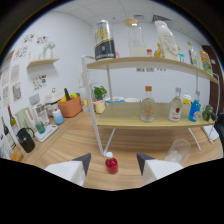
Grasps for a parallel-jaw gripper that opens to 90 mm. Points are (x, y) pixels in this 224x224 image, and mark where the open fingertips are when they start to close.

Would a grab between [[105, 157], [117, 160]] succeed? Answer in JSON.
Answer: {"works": true}

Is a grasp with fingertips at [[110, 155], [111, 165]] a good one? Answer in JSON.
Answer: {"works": false, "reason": "blocked"}

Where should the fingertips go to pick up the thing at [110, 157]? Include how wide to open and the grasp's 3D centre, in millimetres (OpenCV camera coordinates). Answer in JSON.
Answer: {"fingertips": [[105, 157], [116, 163]], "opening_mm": 39, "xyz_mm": [-3, 140, 230]}

